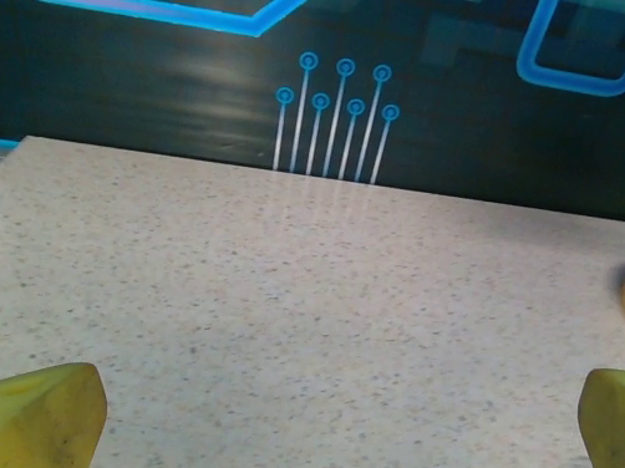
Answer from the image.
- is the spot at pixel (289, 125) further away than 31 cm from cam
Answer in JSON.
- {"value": true}
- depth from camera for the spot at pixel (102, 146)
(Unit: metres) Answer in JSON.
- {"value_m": 0.524}
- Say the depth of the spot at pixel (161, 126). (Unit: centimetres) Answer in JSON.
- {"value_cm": 51.2}
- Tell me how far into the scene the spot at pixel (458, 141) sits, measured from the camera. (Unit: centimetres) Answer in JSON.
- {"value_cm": 52.0}
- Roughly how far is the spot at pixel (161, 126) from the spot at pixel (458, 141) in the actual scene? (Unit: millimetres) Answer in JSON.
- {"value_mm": 319}
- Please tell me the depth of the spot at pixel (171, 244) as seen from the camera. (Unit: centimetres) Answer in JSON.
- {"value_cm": 42.0}
